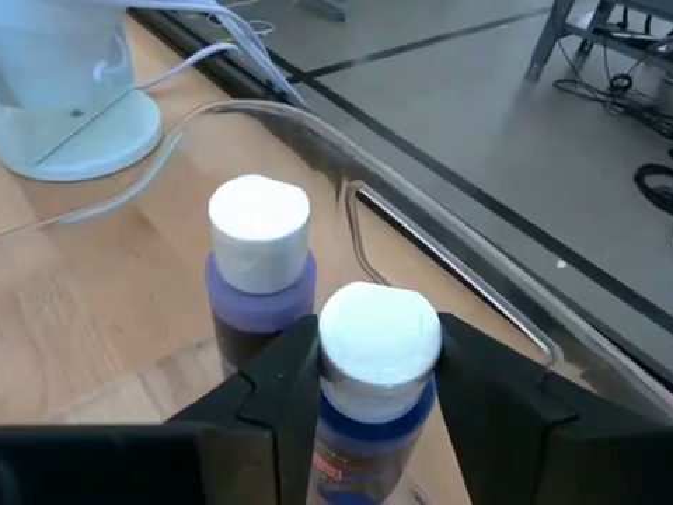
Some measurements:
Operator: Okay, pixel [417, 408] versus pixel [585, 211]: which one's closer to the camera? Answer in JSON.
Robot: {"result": "pixel [417, 408]"}
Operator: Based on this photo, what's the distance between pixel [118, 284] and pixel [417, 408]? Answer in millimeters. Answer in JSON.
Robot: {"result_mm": 179}
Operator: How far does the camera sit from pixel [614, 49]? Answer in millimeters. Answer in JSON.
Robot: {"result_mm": 2017}
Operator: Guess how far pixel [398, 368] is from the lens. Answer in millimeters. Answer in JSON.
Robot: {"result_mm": 92}
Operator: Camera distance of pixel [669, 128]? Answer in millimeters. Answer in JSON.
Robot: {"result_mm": 1866}
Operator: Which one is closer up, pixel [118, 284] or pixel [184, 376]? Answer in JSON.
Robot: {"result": "pixel [184, 376]"}
